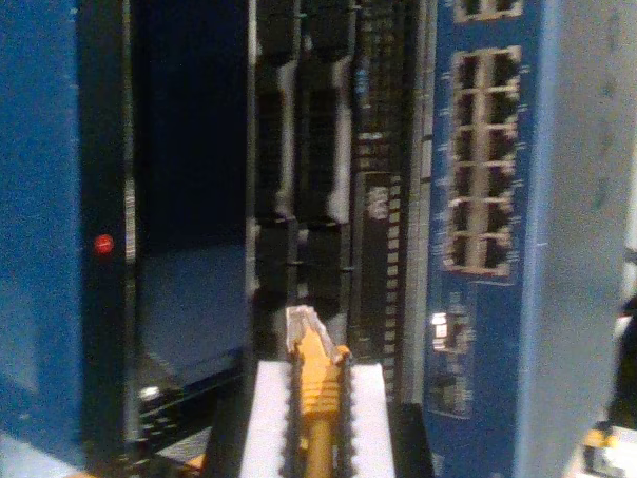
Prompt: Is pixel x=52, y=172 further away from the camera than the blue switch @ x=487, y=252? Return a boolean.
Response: True

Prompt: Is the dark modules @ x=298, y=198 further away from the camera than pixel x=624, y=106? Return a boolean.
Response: False

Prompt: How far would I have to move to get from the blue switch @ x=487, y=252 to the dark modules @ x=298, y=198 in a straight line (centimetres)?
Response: 8.6 centimetres

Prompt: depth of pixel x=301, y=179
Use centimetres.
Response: 28.4 centimetres

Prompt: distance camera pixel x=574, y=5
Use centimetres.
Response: 26.3 centimetres

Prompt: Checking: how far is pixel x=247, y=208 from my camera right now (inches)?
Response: 12.0 inches

